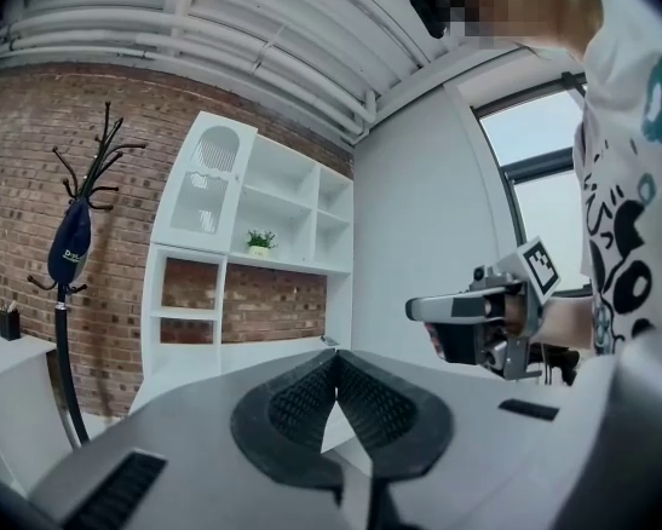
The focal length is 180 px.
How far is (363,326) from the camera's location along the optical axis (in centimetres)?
138.6

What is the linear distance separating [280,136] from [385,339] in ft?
5.669

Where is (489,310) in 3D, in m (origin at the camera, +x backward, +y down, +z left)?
(-0.153, 0.049, -0.166)

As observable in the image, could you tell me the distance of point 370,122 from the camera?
128.1 centimetres

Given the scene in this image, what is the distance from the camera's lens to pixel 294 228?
3.622 feet

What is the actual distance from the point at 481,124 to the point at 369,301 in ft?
5.567

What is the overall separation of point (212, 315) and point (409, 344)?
110.1 cm

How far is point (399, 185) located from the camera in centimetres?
126.7

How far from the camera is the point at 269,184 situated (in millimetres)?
1076

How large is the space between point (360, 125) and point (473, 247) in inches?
53.96

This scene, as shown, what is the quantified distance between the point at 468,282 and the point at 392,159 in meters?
1.122

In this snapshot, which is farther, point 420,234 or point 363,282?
point 363,282

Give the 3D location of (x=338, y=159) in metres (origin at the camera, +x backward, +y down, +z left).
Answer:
(-1.606, -1.024, -0.067)

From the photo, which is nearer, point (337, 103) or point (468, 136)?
point (468, 136)

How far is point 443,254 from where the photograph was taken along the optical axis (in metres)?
0.973

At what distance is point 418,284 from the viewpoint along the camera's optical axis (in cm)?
108.1

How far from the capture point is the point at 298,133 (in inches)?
52.75

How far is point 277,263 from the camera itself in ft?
2.757

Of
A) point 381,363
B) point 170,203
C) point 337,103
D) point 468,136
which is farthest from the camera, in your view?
point 337,103

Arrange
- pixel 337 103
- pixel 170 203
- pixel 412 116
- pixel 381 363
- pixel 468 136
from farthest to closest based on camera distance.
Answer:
pixel 337 103 > pixel 412 116 > pixel 468 136 > pixel 170 203 > pixel 381 363

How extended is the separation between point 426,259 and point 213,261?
1178 millimetres

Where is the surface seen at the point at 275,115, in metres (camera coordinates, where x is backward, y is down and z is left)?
(-1.212, -1.229, 0.466)

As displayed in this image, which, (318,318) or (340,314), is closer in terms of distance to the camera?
(340,314)
